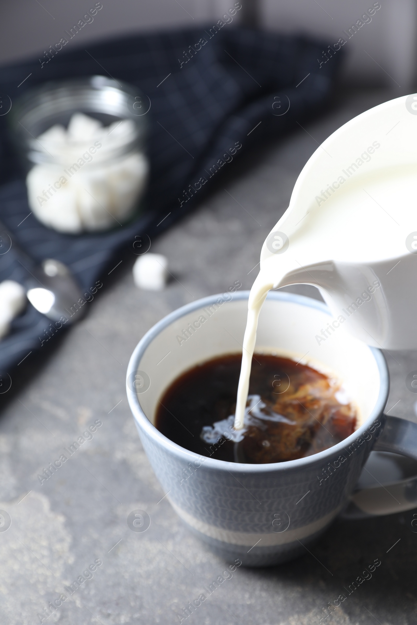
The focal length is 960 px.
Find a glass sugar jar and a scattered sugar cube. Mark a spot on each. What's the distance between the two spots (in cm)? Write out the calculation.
Glass sugar jar: pixel (83, 152), depth ≈ 50.3 cm
Scattered sugar cube: pixel (151, 272), depth ≈ 48.1 cm
Offset across the image ≈ 7.4 cm
Depth offset = 50.3 − 48.1 = 2.2 cm
Total distance = √(offset across the image² + depth offset²) = √(7.4² + 2.2²) = 7.7 cm
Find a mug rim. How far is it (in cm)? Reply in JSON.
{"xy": [224, 463], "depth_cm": 32.0}
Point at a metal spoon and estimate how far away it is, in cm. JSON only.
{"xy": [55, 292], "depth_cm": 47.5}
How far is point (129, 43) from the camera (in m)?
0.614
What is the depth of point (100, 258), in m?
0.496
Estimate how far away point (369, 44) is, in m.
0.636
